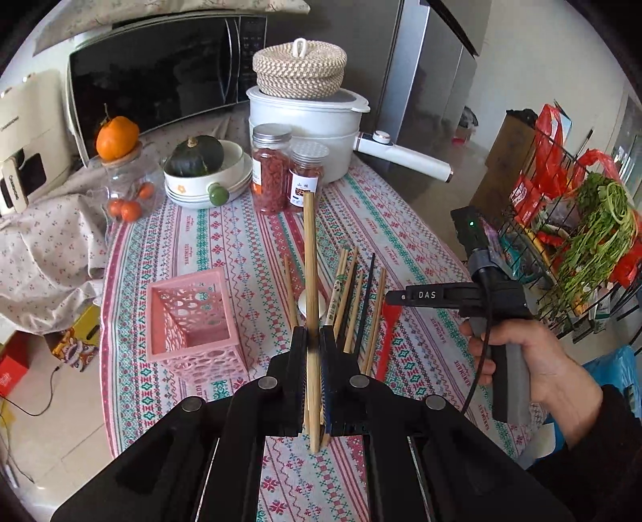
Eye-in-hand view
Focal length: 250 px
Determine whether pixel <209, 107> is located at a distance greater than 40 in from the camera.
No.
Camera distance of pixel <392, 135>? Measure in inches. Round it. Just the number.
21
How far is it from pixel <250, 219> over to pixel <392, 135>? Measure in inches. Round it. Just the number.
17
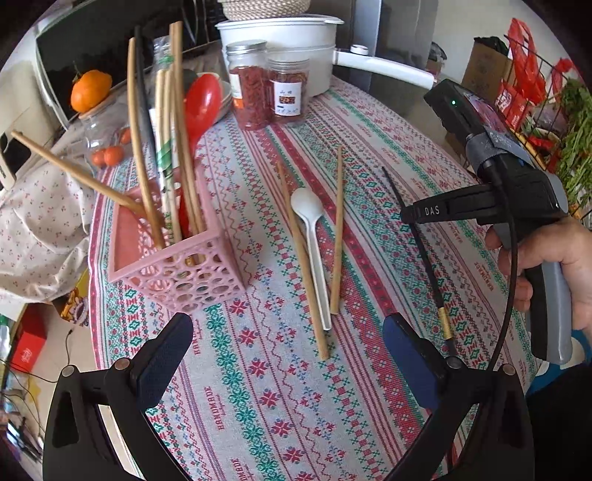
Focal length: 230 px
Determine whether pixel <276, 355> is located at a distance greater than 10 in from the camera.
No.
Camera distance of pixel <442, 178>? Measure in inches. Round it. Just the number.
11
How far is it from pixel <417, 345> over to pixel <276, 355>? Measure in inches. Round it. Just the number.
5
